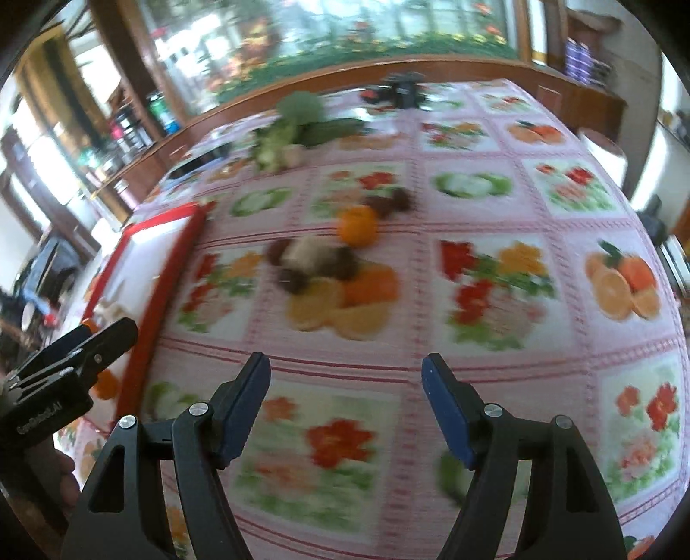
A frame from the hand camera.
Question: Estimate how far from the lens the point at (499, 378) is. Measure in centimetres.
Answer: 13 centimetres.

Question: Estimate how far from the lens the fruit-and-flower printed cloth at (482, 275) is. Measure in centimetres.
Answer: 17 centimetres.

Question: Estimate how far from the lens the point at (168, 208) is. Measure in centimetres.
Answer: 38 centimetres.

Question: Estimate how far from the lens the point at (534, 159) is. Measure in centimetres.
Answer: 22 centimetres.

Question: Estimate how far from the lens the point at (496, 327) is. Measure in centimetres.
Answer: 15 centimetres.

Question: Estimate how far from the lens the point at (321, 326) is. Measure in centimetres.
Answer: 18 centimetres.

